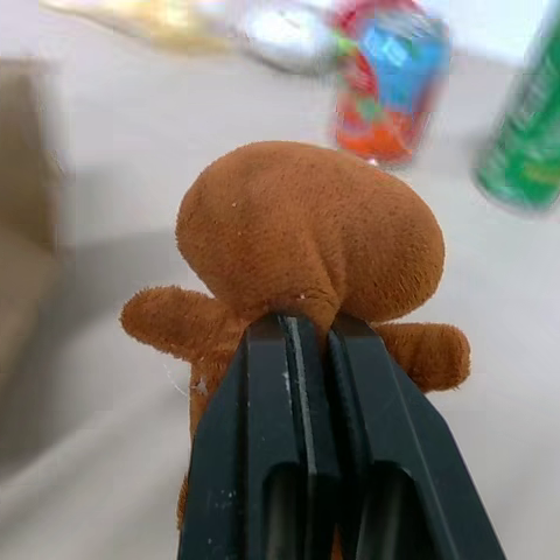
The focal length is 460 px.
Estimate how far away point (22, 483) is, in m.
0.155
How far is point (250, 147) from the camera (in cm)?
11.6
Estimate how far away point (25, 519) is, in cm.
14.7
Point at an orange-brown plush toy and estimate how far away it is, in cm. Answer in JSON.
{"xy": [292, 228], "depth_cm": 10.1}
